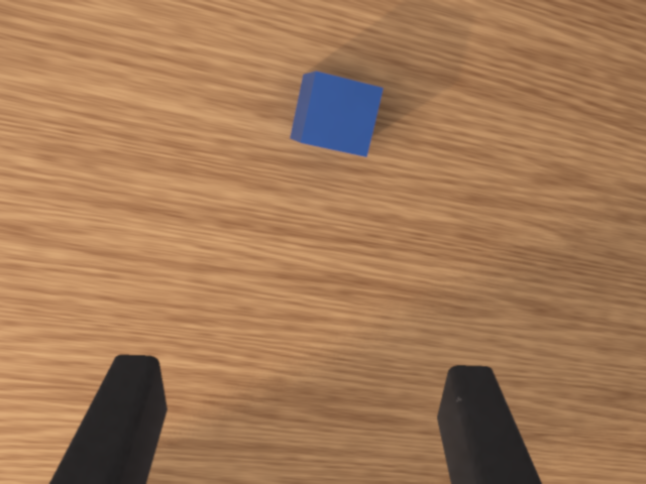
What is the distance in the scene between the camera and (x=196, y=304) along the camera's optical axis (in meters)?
0.37

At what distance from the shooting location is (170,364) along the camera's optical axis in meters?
0.38

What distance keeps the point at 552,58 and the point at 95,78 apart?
0.970 ft

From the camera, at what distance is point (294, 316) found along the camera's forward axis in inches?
15.33

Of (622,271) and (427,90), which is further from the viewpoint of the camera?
(622,271)

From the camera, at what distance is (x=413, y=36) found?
1.183ft

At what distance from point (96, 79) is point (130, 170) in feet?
0.18

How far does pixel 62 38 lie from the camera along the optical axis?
12.55 inches

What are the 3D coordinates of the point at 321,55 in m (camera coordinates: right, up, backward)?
(-0.001, 0.116, -0.351)

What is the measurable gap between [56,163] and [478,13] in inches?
11.08

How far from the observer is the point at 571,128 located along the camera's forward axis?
399 millimetres

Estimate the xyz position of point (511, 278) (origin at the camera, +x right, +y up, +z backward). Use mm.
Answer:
(139, -27, -419)

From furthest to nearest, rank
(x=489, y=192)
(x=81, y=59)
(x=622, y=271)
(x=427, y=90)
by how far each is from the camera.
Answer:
(x=622, y=271), (x=489, y=192), (x=427, y=90), (x=81, y=59)

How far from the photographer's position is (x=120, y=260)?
1.166 ft

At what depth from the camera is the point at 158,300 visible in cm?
36.7

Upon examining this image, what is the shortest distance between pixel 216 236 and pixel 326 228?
7.3 cm

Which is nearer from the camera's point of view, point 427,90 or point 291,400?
point 427,90
